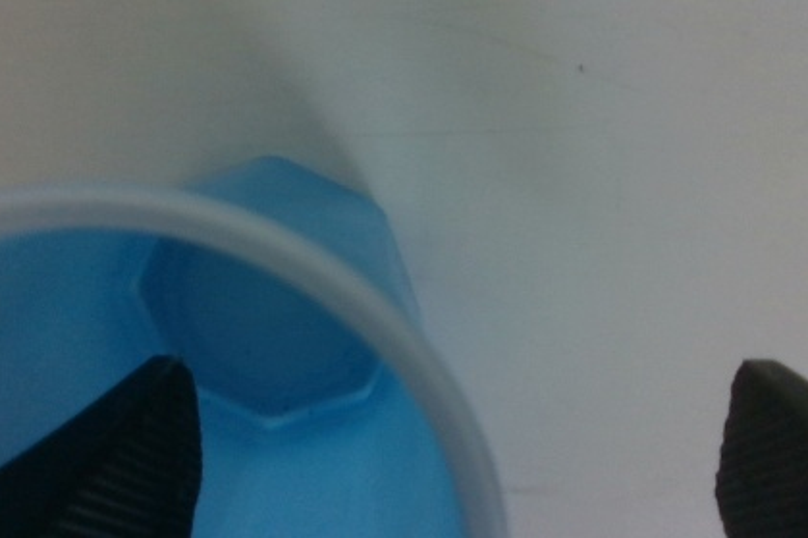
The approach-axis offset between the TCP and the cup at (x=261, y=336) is 31 mm.
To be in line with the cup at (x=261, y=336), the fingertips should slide 32 mm to the left.
